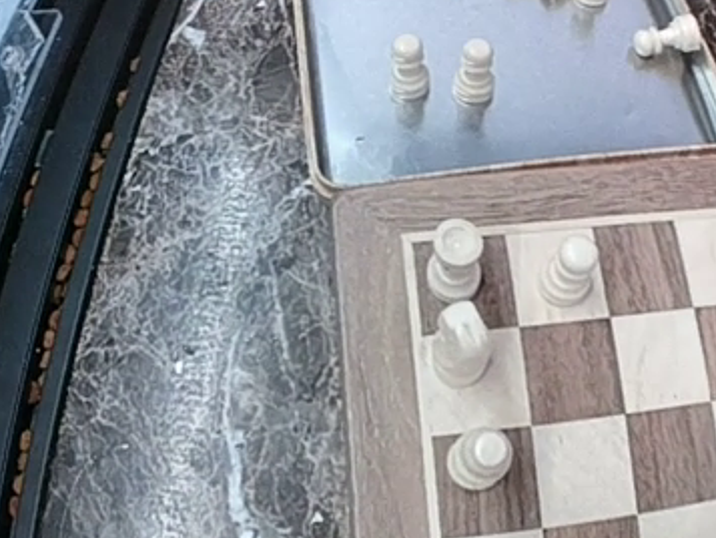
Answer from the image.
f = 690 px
Out of the spot at [87, 121] and the spot at [514, 334], which one is the farther away? Answer in JSON.
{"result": "spot at [87, 121]"}
If you stretched a string from the grey metal tray at [532, 13] straight to the spot at [87, 121], how long would it be? Use cm. Answer in JSON.
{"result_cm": 19.5}
How far from the camera would you say the spot at [684, 530] is? Use cm. Answer in JSON.
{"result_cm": 18.0}
How much deeper does the grey metal tray at [532, 13] sit in the image than the spot at [177, 332]? Use cm. Answer in JSON.
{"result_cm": 3.8}
Estimate depth: the spot at [217, 506]. Use cm. Answer in JSON.
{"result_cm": 21.6}
